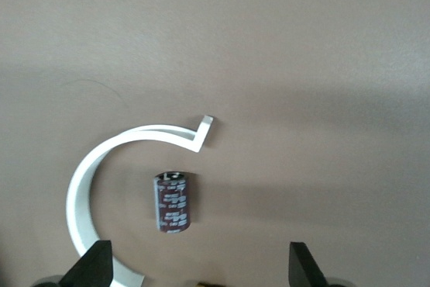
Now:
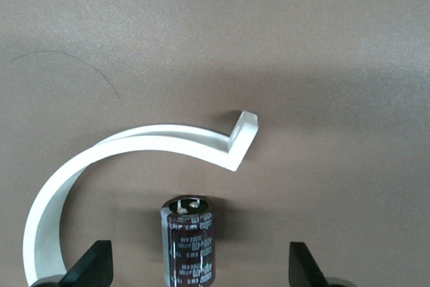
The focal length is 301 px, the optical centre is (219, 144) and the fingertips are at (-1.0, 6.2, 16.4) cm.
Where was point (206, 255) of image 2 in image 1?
[182, 207]
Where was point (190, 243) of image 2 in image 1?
[171, 198]
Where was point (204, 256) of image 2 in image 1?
[180, 207]
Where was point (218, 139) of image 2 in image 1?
[189, 133]
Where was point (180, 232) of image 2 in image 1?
[164, 191]
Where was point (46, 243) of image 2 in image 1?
[81, 204]
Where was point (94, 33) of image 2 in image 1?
[113, 68]
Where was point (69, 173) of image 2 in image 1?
[95, 157]
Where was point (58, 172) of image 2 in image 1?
[89, 155]
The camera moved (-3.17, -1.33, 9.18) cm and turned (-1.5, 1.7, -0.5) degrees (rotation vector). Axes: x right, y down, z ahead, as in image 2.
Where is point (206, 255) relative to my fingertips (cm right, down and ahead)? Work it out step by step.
Same point in image 1: (182, 207)
Lens distortion: small
Corrected for the turn = (182, 207) rotated by (1.5, -1.7, 0.5) degrees = (173, 199)
Shift in y = 199 − 255 = -56 px
Pixels from centre = 199 − 144 = 55 px
Depth = (focal length × move down − pixels from centre × move ahead) ÷ shift = (301 × (-1.33) − 55 × 9.18) ÷ (-56) = (-400.33 − 504.9) ÷ (-56) = -905.23 ÷ (-56) = 16.2 cm
Right of the camera = (x − centre x) × depth ÷ focal length = (206 − 219) × 16.2 ÷ 301 = -0.7 cm
Down from the camera = (y − centre y) × depth ÷ focal length = (255 − 144) × 16.2 ÷ 301 = 6.0 cm
Offset = (right, down, depth) − fingertips = (-0.7, 6.0, 16.2) − (-1.0, 6.2, 16.4) = (0.3, -0.2, -0.2) cm
Between the fingers? yes
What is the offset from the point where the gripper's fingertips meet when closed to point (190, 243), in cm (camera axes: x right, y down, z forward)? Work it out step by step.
Same point in image 1: (171, 198)
Lens distortion: small
Corrected for the turn = (171, 198) rotated by (1.5, -1.7, 0.5) degrees = (162, 190)
Shift in y = 190 − 243 = -53 px
Pixels from centre = 190 − 144 = 46 px
Depth = (focal length × move down − pixels from centre × move ahead) ÷ shift = (301 × (-1.33) − 46 × 9.18) ÷ (-53) = (-400.33 − 422.28) ÷ (-53) = -822.61 ÷ (-53) = 15.5 cm
Right of the camera = (x − centre x) × depth ÷ focal length = (190 − 219) × 15.5 ÷ 301 = -1.5 cm
Down from the camera = (y − centre y) × depth ÷ focal length = (243 − 144) × 15.5 ÷ 301 = 5.1 cm
Offset = (right, down, depth) − fingertips = (-1.5, 5.1, 15.5) − (-1.0, 6.2, 16.4) = (-0.5, -1.1, -0.9) cm
Between the fingers? maybe
